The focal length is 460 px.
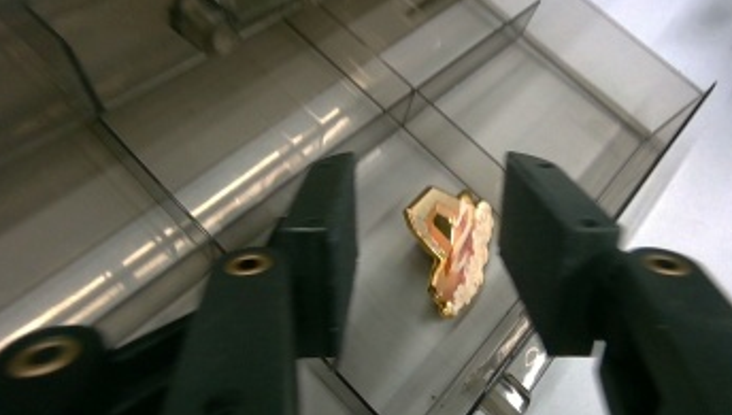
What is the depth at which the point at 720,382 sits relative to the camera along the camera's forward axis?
0.05 metres

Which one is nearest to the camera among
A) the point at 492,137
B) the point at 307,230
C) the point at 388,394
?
the point at 307,230

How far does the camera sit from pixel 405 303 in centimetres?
12.8

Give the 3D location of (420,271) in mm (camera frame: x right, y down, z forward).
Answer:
(16, 19, 134)

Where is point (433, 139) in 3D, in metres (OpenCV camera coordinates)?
(0.023, -0.023, 0.156)

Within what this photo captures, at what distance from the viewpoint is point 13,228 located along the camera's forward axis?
4.71 inches

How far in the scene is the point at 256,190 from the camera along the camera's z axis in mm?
138

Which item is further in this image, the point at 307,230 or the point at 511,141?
the point at 511,141

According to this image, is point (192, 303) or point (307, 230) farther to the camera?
point (192, 303)

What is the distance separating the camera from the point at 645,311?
2.42 inches

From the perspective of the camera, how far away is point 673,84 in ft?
0.62

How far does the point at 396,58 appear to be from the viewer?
170mm

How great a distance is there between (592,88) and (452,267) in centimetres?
10.9

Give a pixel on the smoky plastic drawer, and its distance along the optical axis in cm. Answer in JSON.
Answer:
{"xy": [541, 94], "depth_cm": 17.5}

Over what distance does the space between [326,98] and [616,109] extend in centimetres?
11.5

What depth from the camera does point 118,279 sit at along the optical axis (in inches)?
4.74

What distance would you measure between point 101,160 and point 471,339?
113 mm

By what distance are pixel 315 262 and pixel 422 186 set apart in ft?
0.24
